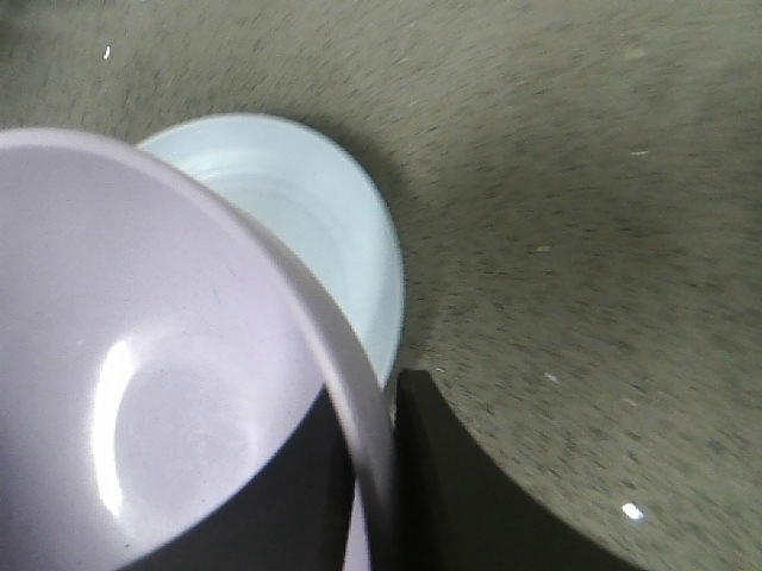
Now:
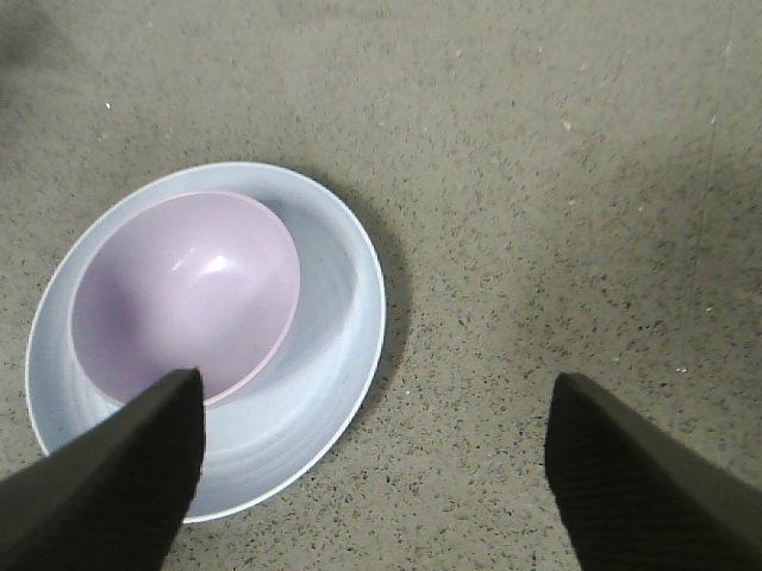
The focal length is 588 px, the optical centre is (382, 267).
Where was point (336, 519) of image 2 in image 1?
hidden
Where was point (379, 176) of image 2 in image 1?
[399, 129]
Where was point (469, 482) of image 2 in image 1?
hidden
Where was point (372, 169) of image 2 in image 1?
[391, 120]
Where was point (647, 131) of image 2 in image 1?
out of view
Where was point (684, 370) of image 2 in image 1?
out of view
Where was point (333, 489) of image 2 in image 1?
hidden
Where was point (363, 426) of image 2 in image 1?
hidden
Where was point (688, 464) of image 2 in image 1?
on the gripper
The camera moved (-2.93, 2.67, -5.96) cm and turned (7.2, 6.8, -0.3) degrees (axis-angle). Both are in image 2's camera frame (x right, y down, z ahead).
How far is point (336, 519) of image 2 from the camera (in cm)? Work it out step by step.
In image 1: hidden, so can't triangulate
Depth ~ 32.3 cm
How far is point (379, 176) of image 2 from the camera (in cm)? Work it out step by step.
In image 1: (399, 129)
Lens distortion: small
With the camera's turn undone = (399, 129) rotated by (-7.2, -6.8, 0.3) degrees = (330, 205)
Parallax in x = 330 - 379 = -49 px
Pixels from centre = 330 - 382 = -52 px
Depth = (focal length * move right - pixels from centre * move ahead) / parallax = (588 * (-2.93) - (-52) * (-5.96)) / (-49) = (-1722.84 - 309.92) / (-49) = -2032.76 / (-49) = 41.5 cm
